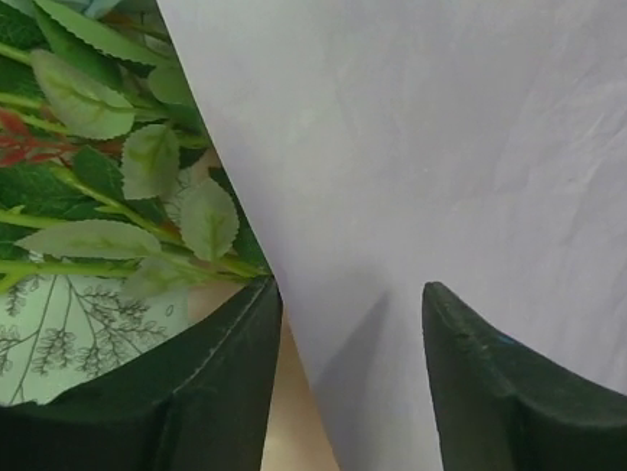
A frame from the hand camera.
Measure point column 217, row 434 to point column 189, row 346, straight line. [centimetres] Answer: 1.7 centimetres
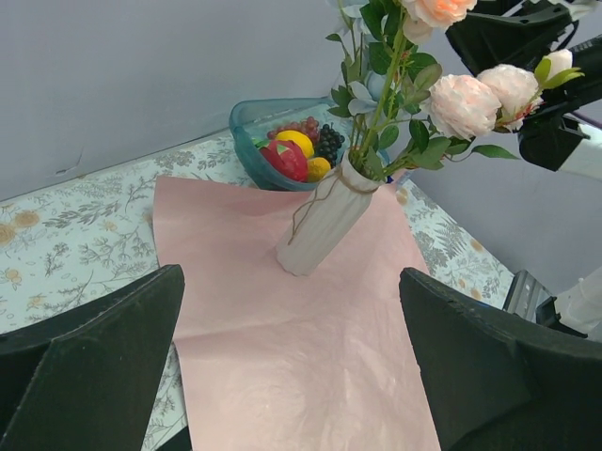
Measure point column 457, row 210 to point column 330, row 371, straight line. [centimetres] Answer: 66.0 centimetres
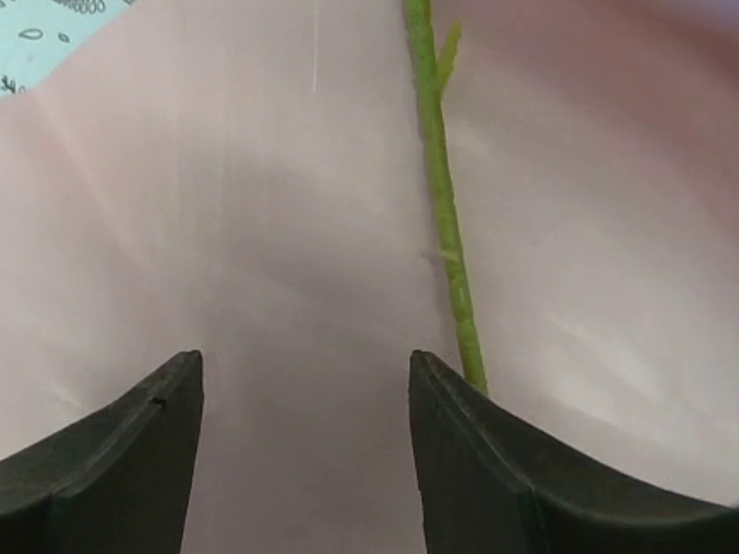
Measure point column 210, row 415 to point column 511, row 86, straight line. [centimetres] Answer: 10.5 centimetres
